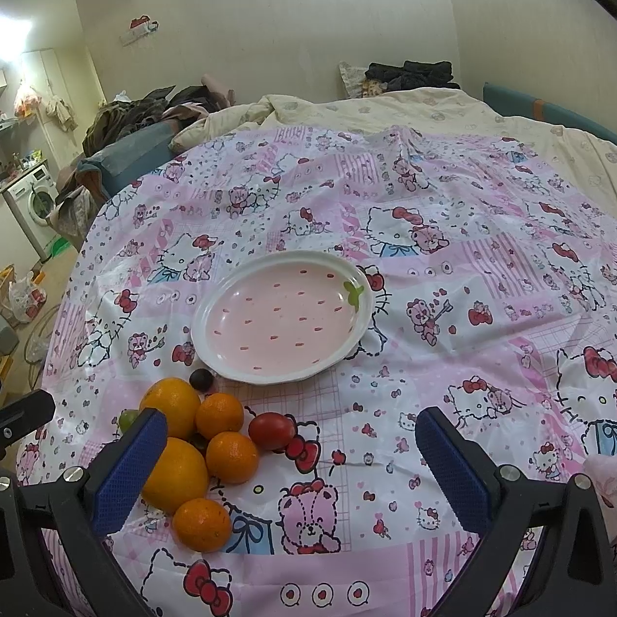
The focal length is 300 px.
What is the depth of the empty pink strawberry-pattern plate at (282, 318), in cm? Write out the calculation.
Physical size ≈ 19.7 cm
Opposite edges: (191, 328), (373, 306)
Apparent size = √((373 − 191)² + (328 − 306)²) = 183 px
Distance = focal length × physical size ÷ apparent size = 300 × 19.7 ÷ 183 = 32.3 cm
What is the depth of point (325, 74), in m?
1.18
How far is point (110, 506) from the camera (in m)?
0.06
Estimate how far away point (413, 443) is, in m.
0.21
